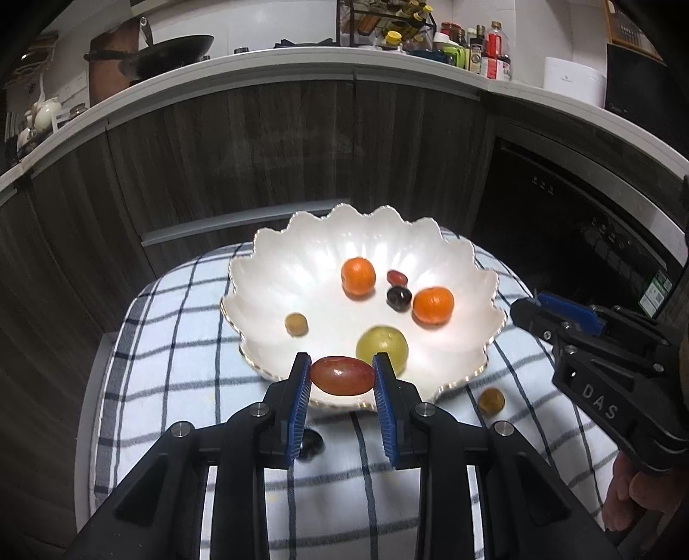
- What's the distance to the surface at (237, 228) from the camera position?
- 24.5 inches.
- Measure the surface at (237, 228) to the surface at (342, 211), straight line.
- Estimated: 15.0 inches.
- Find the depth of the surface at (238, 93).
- The depth is 15.9 inches.
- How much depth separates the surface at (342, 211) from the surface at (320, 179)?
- Something like 9.6 inches.
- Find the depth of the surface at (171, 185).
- Depth: 19.5 inches.
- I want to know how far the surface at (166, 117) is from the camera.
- Close to 15.1 inches.
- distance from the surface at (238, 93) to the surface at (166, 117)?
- They're about 6.6 inches apart.
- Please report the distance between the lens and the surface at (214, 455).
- 2.4 inches.
